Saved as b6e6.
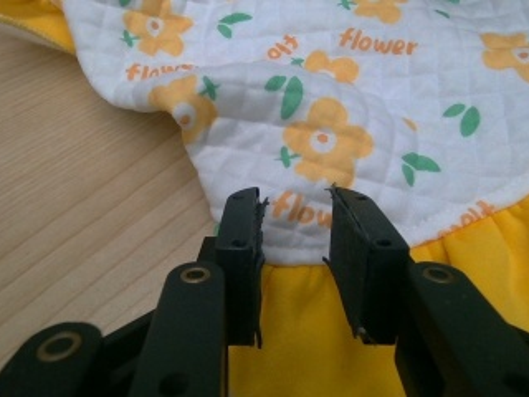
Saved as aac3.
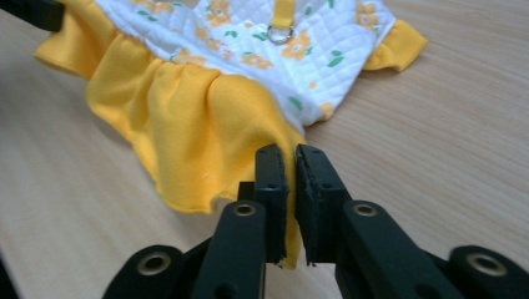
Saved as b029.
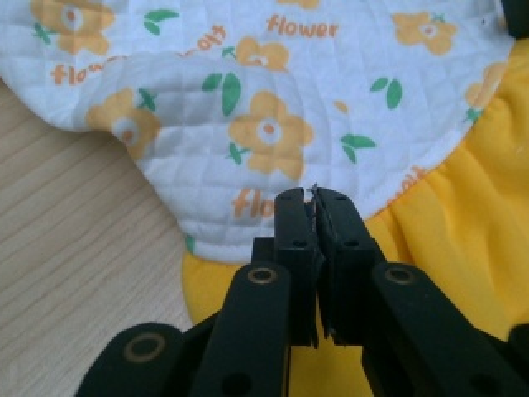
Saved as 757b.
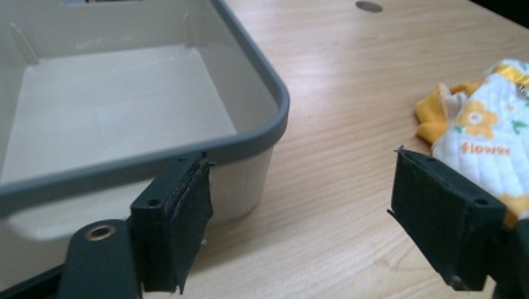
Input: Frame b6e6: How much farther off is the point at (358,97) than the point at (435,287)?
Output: 5.8 centimetres
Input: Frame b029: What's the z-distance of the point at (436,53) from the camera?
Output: 15.4 centimetres
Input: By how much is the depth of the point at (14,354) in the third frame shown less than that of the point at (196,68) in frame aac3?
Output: 3.6 centimetres
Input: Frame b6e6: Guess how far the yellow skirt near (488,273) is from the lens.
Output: 10.6 centimetres
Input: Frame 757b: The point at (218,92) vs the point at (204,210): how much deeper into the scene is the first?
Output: 21.1 centimetres
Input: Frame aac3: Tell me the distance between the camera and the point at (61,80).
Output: 27.5 centimetres
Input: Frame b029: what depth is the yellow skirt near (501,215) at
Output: 12.7 centimetres
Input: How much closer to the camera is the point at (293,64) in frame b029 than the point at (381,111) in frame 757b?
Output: 16.0 centimetres
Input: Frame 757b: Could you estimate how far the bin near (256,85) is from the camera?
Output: 20.2 centimetres
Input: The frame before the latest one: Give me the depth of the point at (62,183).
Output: 13.3 centimetres
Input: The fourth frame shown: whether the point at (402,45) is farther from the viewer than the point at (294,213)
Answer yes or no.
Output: Yes
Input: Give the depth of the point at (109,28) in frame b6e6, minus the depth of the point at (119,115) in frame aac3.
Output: -5.7 centimetres
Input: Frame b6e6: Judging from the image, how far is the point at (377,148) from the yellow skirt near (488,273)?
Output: 4.9 centimetres
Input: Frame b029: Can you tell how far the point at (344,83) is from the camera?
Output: 14.8 centimetres
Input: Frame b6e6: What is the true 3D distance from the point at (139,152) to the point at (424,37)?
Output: 12.7 centimetres
